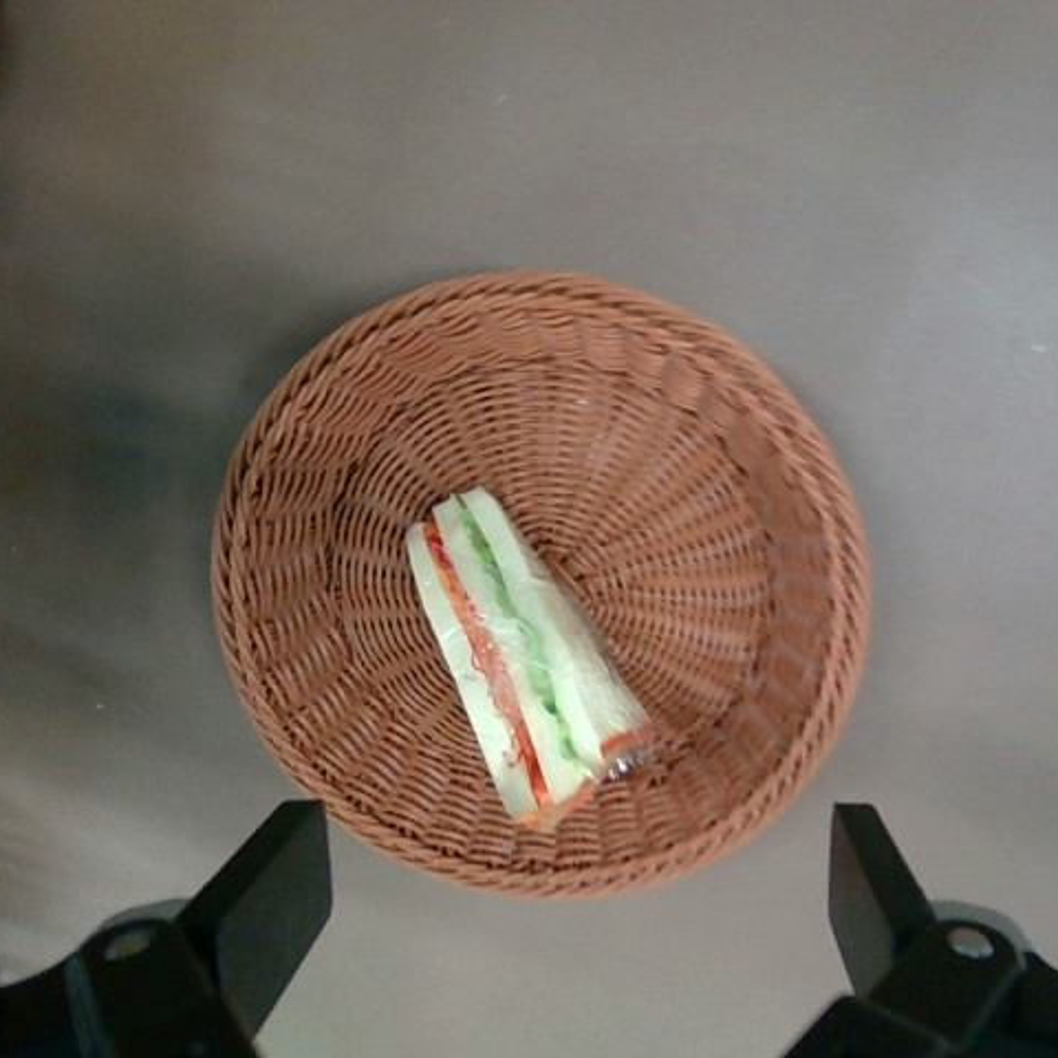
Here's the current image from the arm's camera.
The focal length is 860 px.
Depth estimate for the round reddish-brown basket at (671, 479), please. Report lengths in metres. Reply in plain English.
Roughly 0.400m from the viewpoint.
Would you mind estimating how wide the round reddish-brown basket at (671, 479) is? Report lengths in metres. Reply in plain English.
The round reddish-brown basket at (671, 479): about 0.289m.
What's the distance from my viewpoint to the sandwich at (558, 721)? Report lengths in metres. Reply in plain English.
It's roughly 0.330m from the lens.
